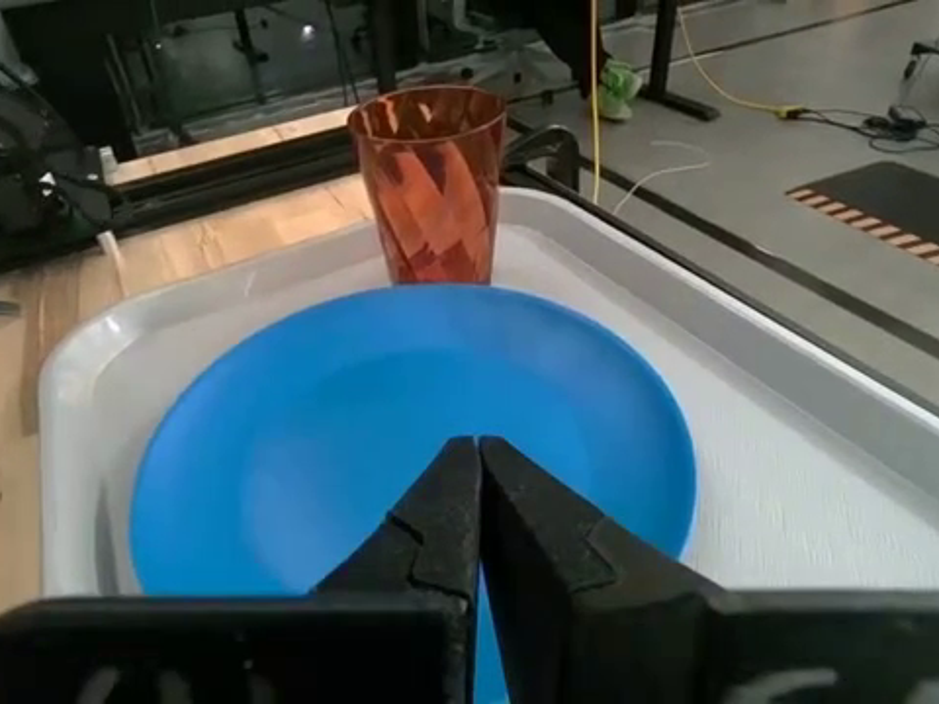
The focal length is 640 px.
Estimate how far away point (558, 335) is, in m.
0.334
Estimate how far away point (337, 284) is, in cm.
42.8
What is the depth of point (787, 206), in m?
2.153
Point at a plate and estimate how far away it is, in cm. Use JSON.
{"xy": [308, 427], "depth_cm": 31.8}
